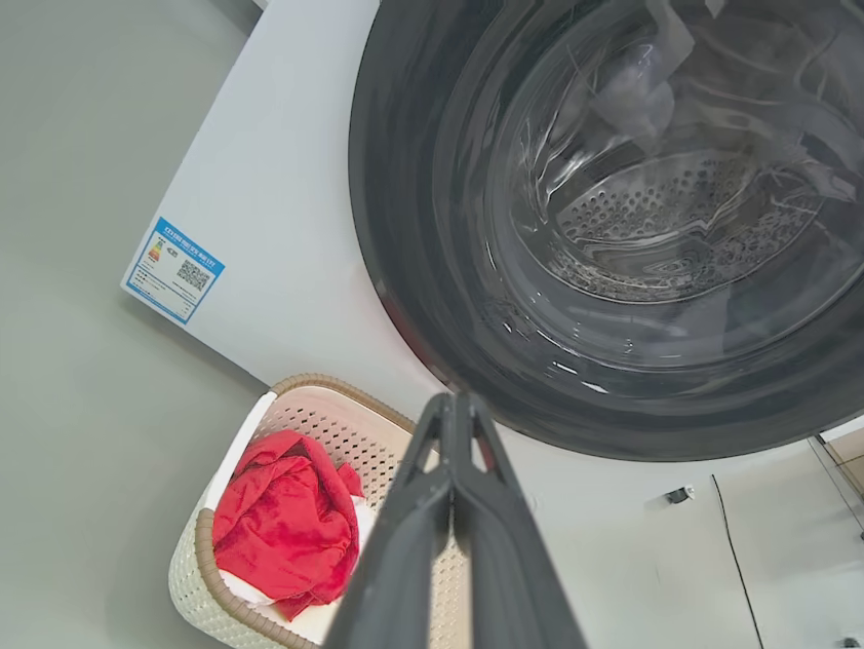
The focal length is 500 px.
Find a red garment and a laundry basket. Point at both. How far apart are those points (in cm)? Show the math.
Red garment: at (284, 517), depth ≈ 43.0 cm
Laundry basket: at (311, 404), depth ≈ 49.8 cm
Difference across the image ≈ 9.6 cm
Depth difference = 49.8 - 43.0 = 6.8 cm
Total distance = √(difference across the image² + depth difference²) = √(9.6² + 6.8²) = 11.8 cm
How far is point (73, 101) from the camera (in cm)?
62.4
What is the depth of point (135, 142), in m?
0.663
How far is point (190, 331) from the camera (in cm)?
53.9
